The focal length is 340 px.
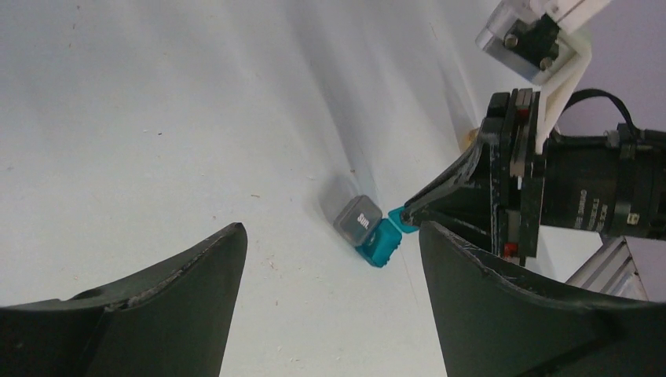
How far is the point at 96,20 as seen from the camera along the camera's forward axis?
23.5cm

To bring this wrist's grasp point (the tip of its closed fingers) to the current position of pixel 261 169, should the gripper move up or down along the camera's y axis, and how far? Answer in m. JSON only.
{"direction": "up", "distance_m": 0.035}

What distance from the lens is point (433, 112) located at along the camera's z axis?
0.408 m

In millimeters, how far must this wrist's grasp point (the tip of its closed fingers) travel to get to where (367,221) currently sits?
145

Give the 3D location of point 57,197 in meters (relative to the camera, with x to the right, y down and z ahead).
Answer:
(-0.169, 0.005, 0.203)

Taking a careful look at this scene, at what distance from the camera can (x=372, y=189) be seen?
1.091 feet

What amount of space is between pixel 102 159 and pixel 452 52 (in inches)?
16.81

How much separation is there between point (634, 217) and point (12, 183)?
34.3 centimetres

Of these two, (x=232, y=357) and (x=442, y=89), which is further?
(x=442, y=89)

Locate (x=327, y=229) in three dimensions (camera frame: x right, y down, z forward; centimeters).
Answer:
(-0.7, 3.6, 29.6)

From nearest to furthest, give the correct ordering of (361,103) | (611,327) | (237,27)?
1. (611,327)
2. (237,27)
3. (361,103)

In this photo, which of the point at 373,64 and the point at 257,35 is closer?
the point at 257,35

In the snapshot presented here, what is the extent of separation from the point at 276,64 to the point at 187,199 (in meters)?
0.147

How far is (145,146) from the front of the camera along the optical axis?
0.769 ft

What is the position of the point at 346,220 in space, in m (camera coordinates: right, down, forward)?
(0.010, 0.027, 0.290)

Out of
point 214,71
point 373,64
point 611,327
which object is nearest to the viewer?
point 611,327

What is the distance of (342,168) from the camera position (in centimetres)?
31.9

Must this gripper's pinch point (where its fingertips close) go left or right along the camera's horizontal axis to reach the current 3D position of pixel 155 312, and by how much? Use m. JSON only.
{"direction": "left", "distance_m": 0.039}

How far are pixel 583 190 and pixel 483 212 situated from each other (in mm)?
57

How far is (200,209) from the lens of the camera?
0.245 meters

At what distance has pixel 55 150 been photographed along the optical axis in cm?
20.7

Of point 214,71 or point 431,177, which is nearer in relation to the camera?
point 214,71

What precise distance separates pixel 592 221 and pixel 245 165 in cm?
23.4

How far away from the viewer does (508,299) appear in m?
0.073

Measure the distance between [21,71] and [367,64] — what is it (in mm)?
287

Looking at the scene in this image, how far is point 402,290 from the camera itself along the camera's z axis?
1.066 ft

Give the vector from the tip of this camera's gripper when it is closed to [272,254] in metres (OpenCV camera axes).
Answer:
(-0.048, 0.032, 0.116)
